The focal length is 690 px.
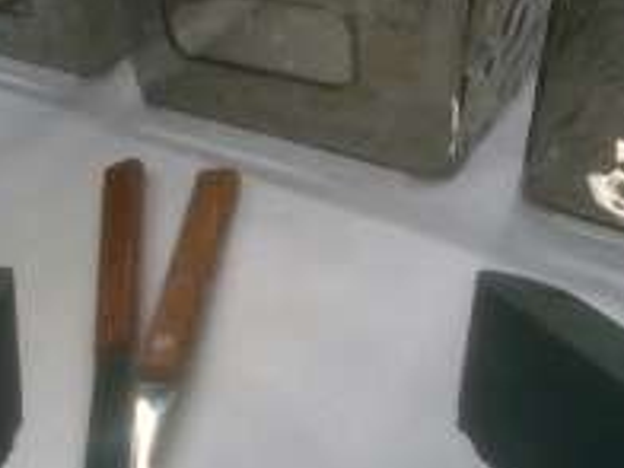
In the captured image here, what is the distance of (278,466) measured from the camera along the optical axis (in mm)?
181

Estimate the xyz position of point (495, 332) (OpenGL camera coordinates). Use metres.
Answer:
(0.023, -0.013, -0.096)

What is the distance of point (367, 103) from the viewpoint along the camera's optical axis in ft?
0.821

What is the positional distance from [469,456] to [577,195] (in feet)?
0.306

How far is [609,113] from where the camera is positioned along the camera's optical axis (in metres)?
0.210

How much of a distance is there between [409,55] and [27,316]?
0.152 metres

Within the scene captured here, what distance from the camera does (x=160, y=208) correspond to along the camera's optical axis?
262 mm

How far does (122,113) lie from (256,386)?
0.171 metres

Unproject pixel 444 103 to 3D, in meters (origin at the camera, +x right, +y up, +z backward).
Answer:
(0.041, 0.042, -0.240)

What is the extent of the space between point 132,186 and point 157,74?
0.068 meters

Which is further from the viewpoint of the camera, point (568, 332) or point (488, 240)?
point (488, 240)

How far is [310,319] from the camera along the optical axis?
0.714ft

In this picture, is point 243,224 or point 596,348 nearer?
point 596,348

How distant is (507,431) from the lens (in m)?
0.095

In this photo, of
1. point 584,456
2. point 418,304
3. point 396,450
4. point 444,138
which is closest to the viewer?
point 584,456

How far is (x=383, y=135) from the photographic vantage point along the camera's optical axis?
0.255 meters

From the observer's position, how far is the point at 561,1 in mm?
199

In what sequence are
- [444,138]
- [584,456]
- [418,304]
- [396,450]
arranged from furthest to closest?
[444,138] > [418,304] > [396,450] > [584,456]

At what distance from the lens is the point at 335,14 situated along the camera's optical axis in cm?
23.3

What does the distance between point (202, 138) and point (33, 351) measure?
0.122 metres

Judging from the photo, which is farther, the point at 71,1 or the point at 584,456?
the point at 71,1

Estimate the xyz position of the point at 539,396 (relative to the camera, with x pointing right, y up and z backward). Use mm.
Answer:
(26, -19, -88)

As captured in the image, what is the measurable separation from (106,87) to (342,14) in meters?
0.151
